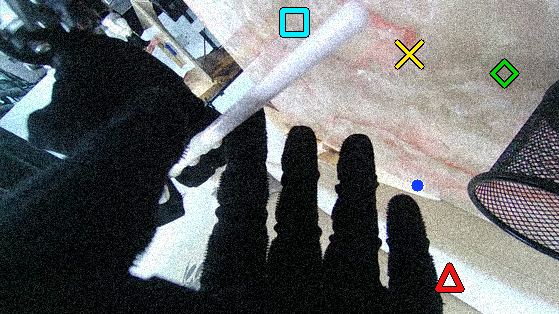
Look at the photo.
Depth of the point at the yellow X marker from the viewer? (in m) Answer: 0.244
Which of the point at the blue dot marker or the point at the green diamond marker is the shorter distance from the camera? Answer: point at the green diamond marker
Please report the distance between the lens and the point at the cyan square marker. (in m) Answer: 0.338
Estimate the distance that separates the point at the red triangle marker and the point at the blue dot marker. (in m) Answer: 0.177
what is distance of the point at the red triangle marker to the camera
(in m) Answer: 0.381
